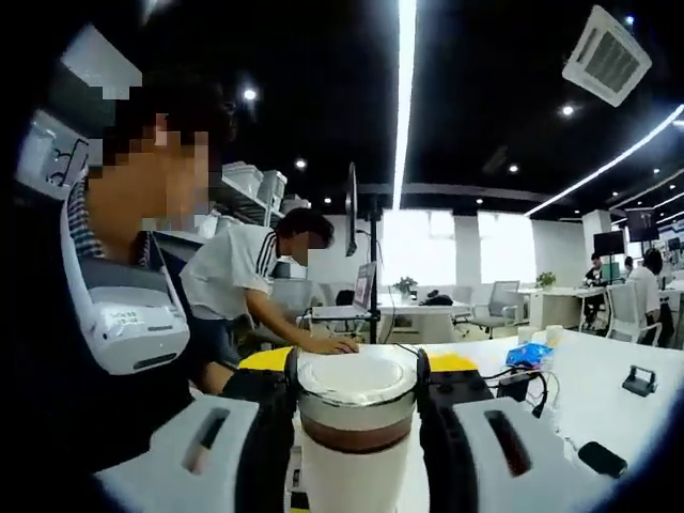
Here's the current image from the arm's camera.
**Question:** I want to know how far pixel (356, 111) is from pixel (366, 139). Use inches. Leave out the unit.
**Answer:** 22.0

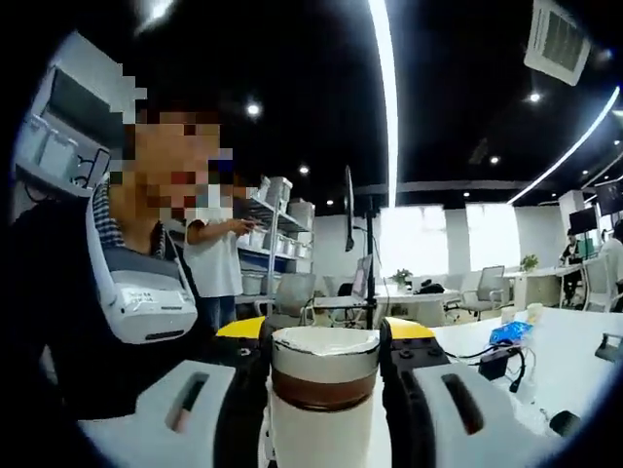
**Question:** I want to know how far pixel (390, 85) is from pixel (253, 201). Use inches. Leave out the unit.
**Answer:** 72.8

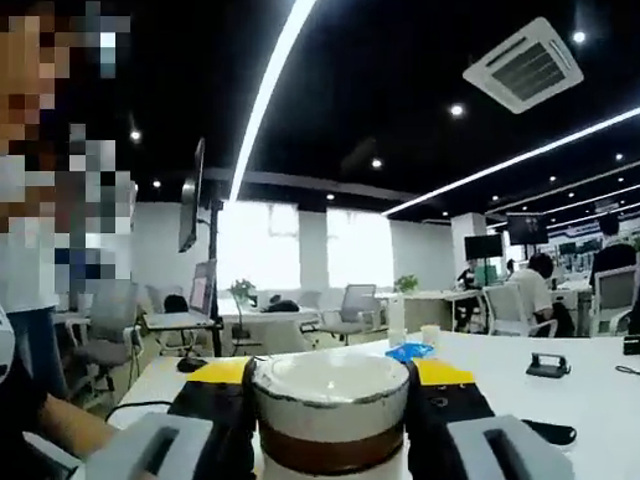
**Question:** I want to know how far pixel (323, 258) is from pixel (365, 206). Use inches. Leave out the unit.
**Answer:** 59.6

